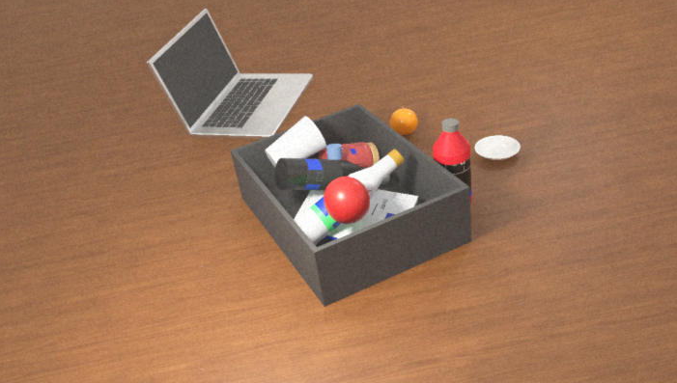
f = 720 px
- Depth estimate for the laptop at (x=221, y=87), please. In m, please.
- 1.9m.
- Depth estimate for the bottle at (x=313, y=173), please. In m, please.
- 1.4m.
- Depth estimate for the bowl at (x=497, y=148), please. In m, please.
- 1.6m.
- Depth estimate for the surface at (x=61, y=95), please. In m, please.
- 2.1m.
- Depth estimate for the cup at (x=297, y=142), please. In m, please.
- 1.4m.
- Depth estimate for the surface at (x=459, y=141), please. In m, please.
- 1.3m.
